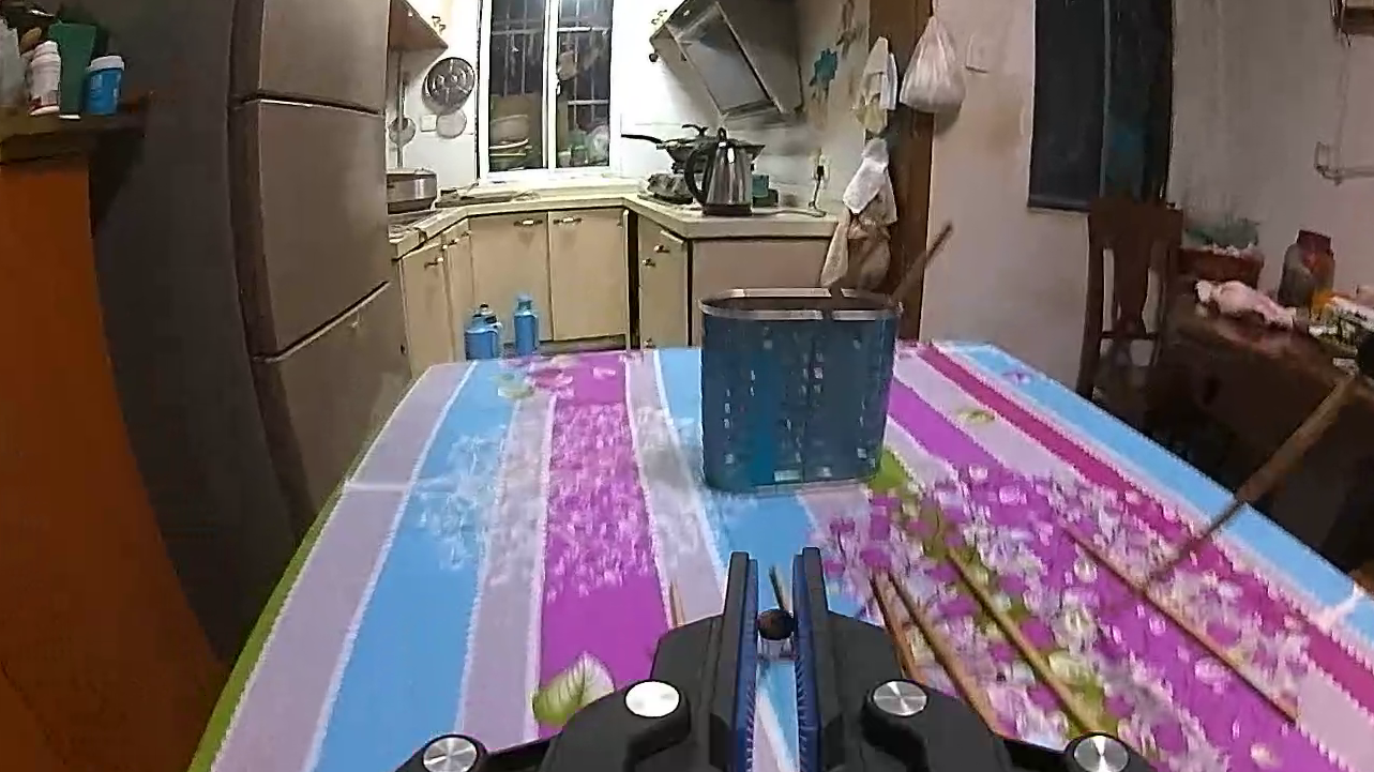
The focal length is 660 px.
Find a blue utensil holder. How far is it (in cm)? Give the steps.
Position in the image: (793, 366)
Edges: (799, 290), (799, 482)
Size in pixels = 482 - 290 = 192 px
True size: about 15.0 cm
Depth = focal length * true size / size in pixels = 660 * 15.0 / 192 = 51.6 cm
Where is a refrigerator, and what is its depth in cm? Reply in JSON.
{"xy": [233, 293], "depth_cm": 66.0}
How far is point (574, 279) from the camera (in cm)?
311.5
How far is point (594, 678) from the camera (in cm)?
31.6
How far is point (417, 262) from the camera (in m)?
1.706
